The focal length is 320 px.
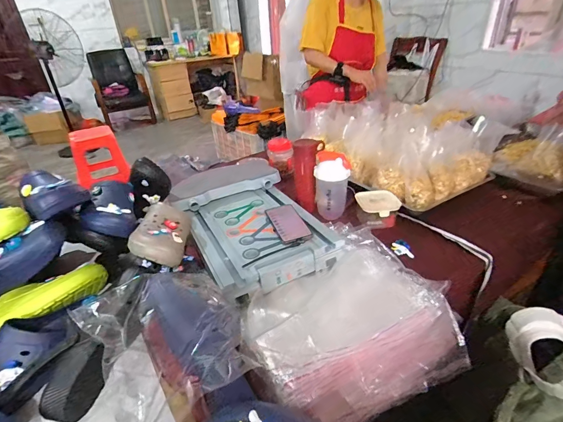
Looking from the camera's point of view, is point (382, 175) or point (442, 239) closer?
point (442, 239)

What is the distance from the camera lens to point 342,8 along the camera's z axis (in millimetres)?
1489

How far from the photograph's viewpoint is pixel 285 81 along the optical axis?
7.499 ft

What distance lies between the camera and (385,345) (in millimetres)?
530

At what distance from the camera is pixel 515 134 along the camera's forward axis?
1.65 metres

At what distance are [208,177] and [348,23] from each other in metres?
1.11

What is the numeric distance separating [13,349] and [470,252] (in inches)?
38.75

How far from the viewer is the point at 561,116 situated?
131.4cm

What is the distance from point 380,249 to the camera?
758mm

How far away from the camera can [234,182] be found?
1.00 meters

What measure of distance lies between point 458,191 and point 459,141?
0.16m

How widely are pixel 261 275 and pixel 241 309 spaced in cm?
8.0

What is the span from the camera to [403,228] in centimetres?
95.4

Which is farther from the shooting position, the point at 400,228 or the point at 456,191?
the point at 456,191

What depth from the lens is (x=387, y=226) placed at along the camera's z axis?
2.920ft

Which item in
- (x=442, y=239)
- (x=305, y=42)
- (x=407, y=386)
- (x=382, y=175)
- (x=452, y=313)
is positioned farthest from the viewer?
(x=305, y=42)

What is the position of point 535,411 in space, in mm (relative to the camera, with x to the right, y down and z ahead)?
(431, 340, 556)

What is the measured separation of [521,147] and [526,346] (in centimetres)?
112.2

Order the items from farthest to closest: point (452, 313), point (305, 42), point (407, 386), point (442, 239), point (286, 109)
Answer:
point (286, 109), point (305, 42), point (442, 239), point (452, 313), point (407, 386)

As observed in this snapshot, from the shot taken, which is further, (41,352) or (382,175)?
(382,175)

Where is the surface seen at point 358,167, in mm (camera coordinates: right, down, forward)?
(266, -150, 1124)

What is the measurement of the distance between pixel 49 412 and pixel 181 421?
0.19 m

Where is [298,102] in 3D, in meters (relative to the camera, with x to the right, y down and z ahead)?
(0.121, -0.771, 2.300)
